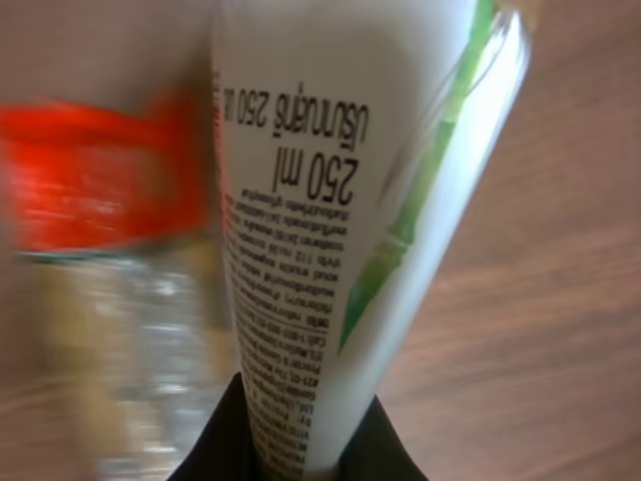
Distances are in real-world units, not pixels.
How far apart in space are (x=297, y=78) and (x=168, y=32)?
0.176 m

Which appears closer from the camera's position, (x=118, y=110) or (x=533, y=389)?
(x=118, y=110)

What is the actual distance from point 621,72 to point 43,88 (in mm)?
296

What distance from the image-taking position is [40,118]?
19.0 cm

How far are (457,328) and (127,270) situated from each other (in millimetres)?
195

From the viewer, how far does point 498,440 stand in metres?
0.307

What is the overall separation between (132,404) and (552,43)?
28.4 cm

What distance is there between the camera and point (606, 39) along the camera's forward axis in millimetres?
235

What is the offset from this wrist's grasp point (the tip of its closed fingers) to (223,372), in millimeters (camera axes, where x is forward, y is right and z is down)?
(136, -45, 37)

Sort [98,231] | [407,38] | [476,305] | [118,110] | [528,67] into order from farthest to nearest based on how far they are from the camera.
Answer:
1. [476,305]
2. [528,67]
3. [118,110]
4. [98,231]
5. [407,38]

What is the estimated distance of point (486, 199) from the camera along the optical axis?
251mm

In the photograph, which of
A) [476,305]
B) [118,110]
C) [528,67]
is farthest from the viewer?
[476,305]

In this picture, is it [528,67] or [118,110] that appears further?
[528,67]

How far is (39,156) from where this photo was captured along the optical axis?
17.6 cm

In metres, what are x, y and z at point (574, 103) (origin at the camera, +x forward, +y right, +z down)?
(0.242, 0.137, -0.074)

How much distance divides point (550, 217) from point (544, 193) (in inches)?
0.62

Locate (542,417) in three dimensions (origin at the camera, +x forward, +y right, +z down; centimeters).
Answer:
(30.7, 15.2, 12.2)

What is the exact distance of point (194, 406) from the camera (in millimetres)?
224

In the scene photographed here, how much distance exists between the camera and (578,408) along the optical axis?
309 mm

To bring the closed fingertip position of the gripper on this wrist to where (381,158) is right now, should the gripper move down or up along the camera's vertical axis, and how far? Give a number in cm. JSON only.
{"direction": "up", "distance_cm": 4.4}

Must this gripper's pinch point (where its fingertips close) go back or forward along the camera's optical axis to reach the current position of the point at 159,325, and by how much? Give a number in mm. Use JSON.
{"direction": "forward", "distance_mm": 111}

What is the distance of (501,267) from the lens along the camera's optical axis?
266 millimetres

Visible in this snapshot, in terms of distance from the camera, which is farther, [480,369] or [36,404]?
[480,369]

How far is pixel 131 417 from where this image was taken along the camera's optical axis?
0.216m

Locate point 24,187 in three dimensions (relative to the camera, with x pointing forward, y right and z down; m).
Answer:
(0.177, -0.127, -0.023)

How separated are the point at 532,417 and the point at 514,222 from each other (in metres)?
0.144

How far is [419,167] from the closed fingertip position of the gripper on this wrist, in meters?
0.061
